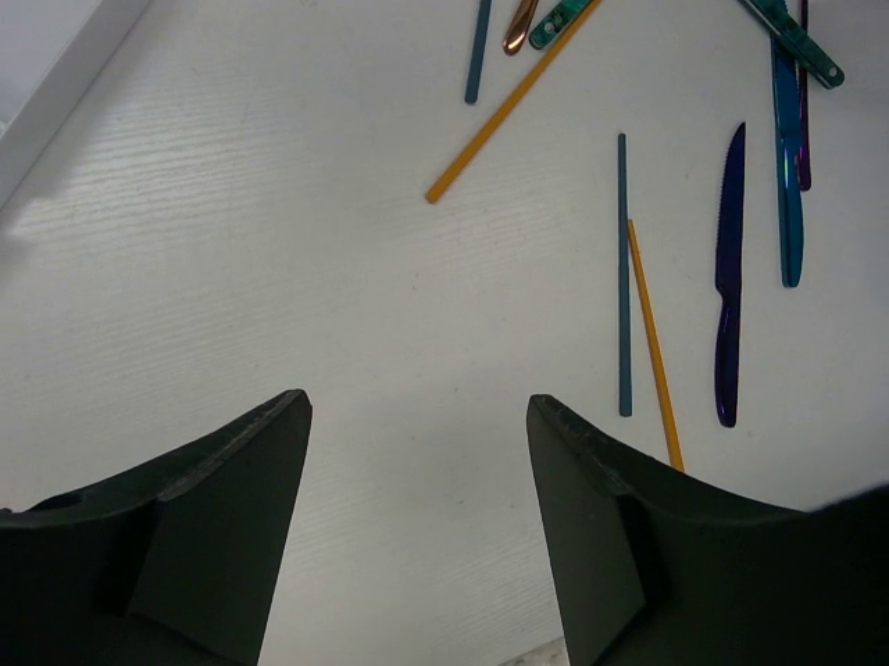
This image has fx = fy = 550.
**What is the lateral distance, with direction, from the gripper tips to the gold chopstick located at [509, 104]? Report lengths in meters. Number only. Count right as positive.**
+0.046

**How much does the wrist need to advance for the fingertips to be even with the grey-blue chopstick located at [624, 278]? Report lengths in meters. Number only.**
0.178

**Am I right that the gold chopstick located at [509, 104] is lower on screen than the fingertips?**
no

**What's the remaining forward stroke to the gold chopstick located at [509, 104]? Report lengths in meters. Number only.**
0.236

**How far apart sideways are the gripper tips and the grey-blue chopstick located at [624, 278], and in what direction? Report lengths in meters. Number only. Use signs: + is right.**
+0.127

